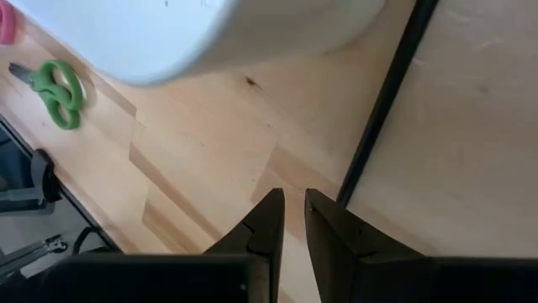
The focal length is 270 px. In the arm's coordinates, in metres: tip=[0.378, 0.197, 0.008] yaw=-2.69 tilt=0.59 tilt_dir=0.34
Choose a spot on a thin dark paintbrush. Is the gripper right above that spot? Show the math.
Thin dark paintbrush: at (382, 109)
Going straight down, the gripper lands at: (316, 183)
Error right in the picture ~ 0.025 m
Error up in the picture ~ 0.036 m
Picture right, in the arm's axes = (cos(yaw), sin(yaw)) = (cos(-2.69), sin(-2.69)) = (-0.900, -0.436)
Picture up, in the arm's axes = (-sin(yaw), cos(yaw)) = (0.436, -0.900)
Move = error right * picture right + error up * picture up = 0.025 * (-0.900, -0.436) + 0.036 * (0.436, -0.900) = (-0.007, -0.043) m
Goal = tip + move = (0.378, 0.197) + (-0.007, -0.043) = (0.371, 0.154) m
Distance to move = sqrt((-0.007)**2 + (-0.043)**2) = 0.044 m
Lined up (within 0.02 m)? 0.044 >= 0.02, so no
